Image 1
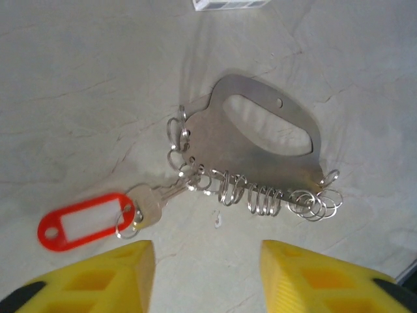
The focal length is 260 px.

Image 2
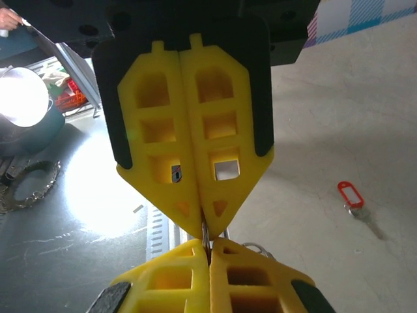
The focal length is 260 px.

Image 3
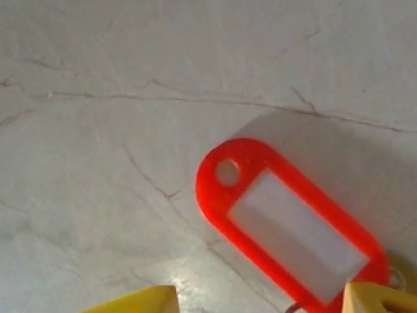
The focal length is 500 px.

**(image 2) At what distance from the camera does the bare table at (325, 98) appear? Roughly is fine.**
0.53 metres

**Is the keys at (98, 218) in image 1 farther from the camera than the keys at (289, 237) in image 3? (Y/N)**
Y

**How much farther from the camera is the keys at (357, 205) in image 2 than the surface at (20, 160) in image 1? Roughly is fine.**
0.25 metres

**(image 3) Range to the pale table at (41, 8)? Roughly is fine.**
0.12 metres

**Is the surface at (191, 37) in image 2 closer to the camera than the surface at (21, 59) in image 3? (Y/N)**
Y

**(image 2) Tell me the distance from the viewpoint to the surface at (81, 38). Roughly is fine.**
0.09 metres

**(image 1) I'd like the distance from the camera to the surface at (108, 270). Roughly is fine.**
0.07 metres

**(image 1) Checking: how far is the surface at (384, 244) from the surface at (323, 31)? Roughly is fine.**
0.26 metres

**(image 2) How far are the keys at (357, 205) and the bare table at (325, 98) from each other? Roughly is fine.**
0.25 metres

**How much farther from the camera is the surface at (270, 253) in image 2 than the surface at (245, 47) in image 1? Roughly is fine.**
0.17 metres

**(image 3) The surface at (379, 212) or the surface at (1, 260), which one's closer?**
the surface at (379, 212)

